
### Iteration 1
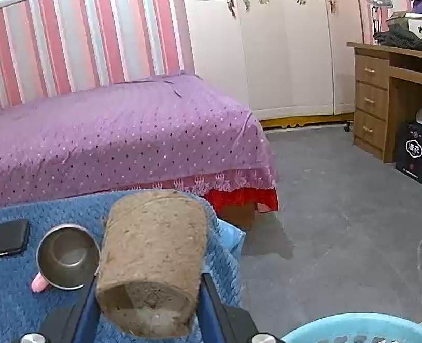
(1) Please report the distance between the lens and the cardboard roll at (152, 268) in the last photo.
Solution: That's 0.3ft.

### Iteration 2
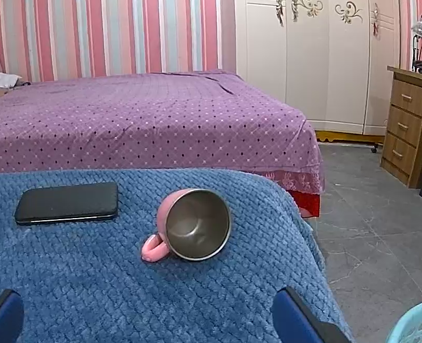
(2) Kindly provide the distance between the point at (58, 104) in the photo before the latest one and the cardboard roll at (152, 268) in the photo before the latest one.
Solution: Around 7.1ft, point to point.
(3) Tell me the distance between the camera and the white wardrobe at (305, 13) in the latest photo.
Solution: Somewhere near 7.3ft.
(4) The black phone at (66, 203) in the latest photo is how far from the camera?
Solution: I'd say 1.4ft.
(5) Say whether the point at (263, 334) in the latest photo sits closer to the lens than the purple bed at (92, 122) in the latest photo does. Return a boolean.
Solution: True
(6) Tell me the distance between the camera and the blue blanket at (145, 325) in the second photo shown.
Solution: I'd estimate 0.9ft.
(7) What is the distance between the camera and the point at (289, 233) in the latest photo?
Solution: Somewhere near 1.4ft.
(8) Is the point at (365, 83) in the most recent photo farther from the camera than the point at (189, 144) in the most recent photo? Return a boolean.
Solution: True
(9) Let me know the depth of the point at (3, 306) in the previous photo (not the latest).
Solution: 1.0ft.
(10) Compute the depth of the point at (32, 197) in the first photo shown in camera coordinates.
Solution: About 3.4ft.
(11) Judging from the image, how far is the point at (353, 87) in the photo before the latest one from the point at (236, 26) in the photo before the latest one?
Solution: About 3.8ft apart.
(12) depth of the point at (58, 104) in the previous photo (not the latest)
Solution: About 6.4ft.
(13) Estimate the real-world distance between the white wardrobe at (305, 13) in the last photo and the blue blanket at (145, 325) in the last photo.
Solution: 8.3ft or so.
